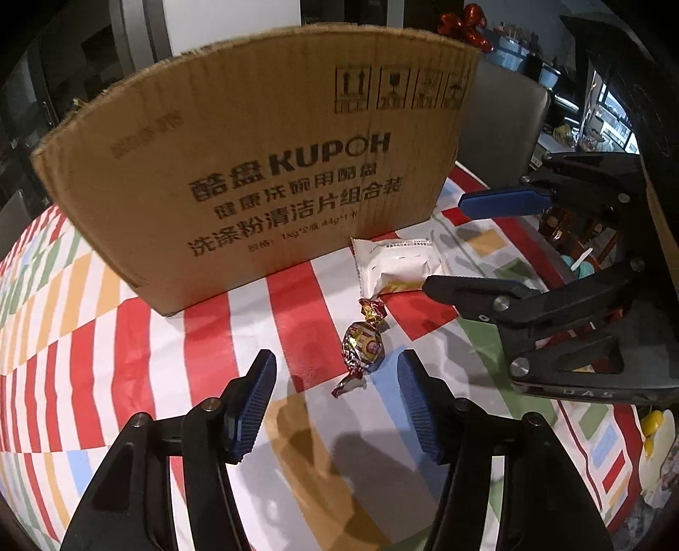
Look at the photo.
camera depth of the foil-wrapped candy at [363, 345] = 0.138 metres
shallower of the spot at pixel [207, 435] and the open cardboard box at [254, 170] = the spot at pixel [207, 435]
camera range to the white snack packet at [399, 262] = 0.155 metres
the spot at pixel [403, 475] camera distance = 0.113 metres
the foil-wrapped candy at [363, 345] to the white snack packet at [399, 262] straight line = 0.055 metres
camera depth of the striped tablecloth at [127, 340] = 0.154 metres
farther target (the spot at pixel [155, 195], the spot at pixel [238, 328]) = the spot at pixel [238, 328]
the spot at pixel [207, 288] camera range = 0.159 metres
